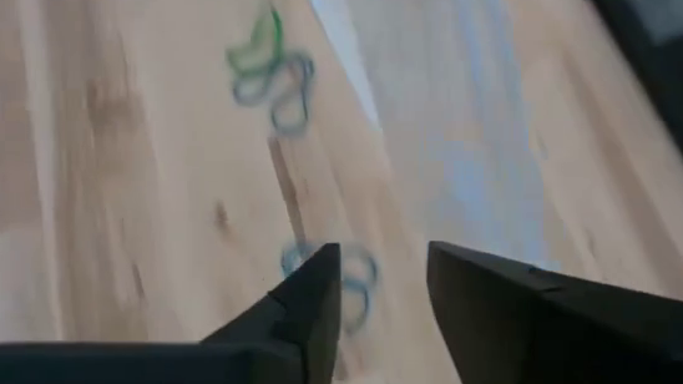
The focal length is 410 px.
How far away from the viewer does the point at (266,324) sit? 6.4 cm
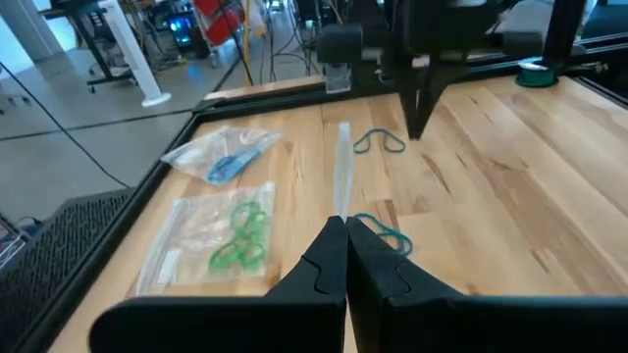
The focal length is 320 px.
How far away from the viewer does the point at (62,79) sit? 457.6 cm
